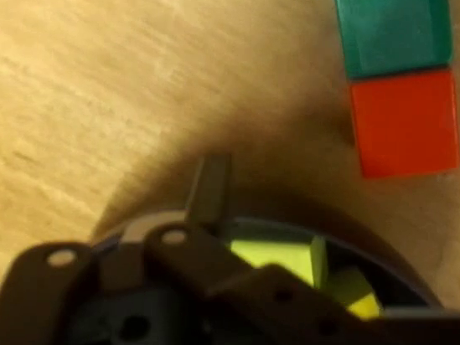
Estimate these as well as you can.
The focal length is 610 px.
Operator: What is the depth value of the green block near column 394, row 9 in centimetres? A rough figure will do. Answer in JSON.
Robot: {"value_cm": 20}
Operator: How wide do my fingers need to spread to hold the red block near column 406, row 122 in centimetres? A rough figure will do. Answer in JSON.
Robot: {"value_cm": 4}
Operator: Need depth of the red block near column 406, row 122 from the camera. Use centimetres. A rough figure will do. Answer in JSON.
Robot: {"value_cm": 22}
